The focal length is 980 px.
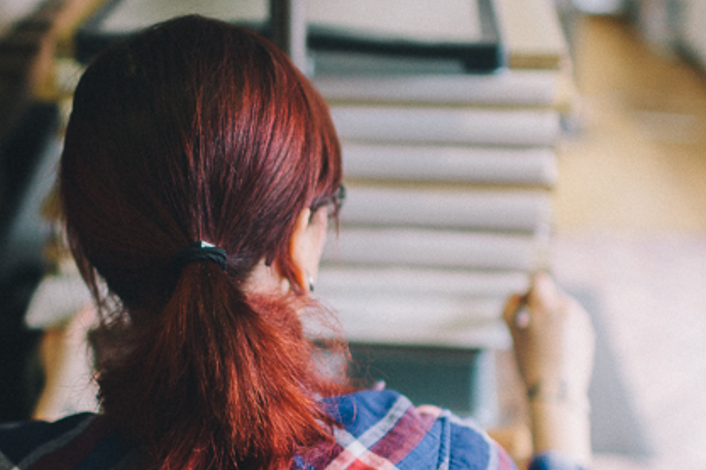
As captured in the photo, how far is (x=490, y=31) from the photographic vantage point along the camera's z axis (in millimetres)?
939

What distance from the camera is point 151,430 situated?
0.67 meters

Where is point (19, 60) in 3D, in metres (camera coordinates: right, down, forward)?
(-0.44, -0.23, 1.27)

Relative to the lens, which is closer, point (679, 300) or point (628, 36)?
point (679, 300)

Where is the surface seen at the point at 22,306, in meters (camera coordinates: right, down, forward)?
(-0.39, 0.08, 1.12)

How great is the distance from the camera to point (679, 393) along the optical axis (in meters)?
2.32

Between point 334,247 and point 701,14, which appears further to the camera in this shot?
point 701,14

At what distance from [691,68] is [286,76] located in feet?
15.8

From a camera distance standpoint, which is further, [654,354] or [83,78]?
[654,354]

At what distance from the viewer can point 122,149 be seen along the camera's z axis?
64 centimetres

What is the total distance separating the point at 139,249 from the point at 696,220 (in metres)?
2.92

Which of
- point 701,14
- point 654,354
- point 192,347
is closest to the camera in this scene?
point 192,347

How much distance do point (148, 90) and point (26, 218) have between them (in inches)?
24.6

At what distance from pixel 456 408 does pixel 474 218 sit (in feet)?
0.66

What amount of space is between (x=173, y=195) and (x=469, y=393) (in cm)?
51

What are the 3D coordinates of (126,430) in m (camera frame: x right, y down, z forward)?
(-0.16, 0.14, 0.70)

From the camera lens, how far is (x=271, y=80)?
671mm

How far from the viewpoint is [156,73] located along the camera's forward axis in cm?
65

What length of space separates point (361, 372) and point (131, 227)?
42 centimetres

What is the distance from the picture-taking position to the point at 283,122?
2.19 ft

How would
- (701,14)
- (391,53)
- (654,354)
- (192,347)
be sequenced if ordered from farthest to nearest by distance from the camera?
(701,14), (654,354), (391,53), (192,347)

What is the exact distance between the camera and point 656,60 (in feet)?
17.2

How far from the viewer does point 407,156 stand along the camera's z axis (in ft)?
3.23
